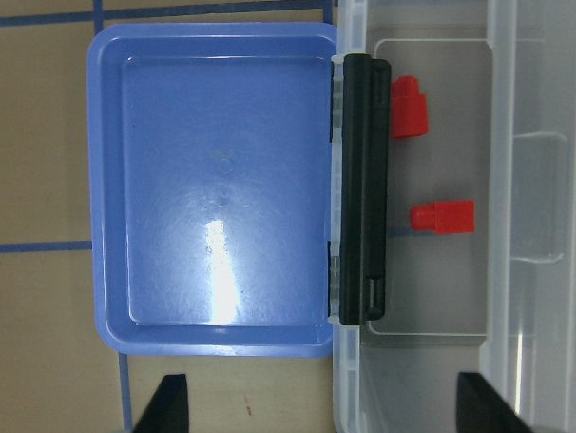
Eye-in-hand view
Estimate the distance between the camera and the surface at x=237, y=362. (in m)
0.483 m.
How far is the surface at x=4, y=371 from me, looking through this camera in m?
0.498 m.
Calculate the distance from the surface at x=61, y=143 to the surface at x=237, y=362. (in m)
0.303 m.
what is distance of the surface at x=16, y=270 to the camera
(in m)
0.487 m.
Guess how far the surface at x=158, y=94 is from the lens. (in m)
0.463 m.
Estimate the camera's range to the surface at x=61, y=143. (in m)
0.473 m.
Which is farther from the spot the photo was taken from, the surface at x=28, y=183 or the surface at x=513, y=425?
The surface at x=28, y=183.
